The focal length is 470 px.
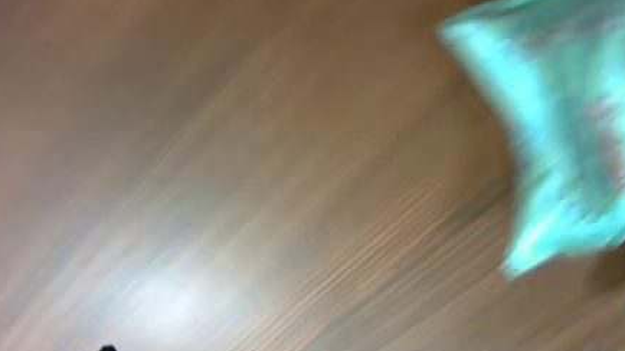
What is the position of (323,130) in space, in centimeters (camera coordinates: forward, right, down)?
(25.7, 0.7, -2.4)

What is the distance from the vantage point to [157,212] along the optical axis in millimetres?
294

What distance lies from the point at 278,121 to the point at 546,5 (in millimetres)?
142

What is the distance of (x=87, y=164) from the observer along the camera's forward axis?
11.87 inches

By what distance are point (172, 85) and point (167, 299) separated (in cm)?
13.6

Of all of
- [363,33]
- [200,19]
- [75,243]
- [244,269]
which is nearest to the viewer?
[363,33]

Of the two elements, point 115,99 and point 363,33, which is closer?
point 363,33

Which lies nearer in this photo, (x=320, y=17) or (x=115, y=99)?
(x=320, y=17)

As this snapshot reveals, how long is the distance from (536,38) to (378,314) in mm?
168

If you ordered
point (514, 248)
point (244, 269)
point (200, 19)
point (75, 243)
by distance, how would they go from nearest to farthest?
point (514, 248), point (200, 19), point (244, 269), point (75, 243)

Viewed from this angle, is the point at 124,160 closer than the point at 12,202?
Yes

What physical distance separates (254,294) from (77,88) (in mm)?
163

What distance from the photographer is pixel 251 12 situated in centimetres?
25.6

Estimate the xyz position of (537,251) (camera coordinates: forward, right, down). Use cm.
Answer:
(20.7, 10.5, 3.5)

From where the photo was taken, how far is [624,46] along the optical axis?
0.184m

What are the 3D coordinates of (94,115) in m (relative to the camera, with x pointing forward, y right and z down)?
(0.293, -0.130, -0.035)

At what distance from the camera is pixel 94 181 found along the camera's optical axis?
302mm

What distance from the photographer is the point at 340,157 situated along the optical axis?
0.257 m

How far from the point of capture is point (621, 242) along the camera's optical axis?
226 mm

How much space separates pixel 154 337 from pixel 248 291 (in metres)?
0.080

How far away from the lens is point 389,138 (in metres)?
0.248

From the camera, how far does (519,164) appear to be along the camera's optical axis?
0.232m

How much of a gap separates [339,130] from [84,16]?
6.36 inches
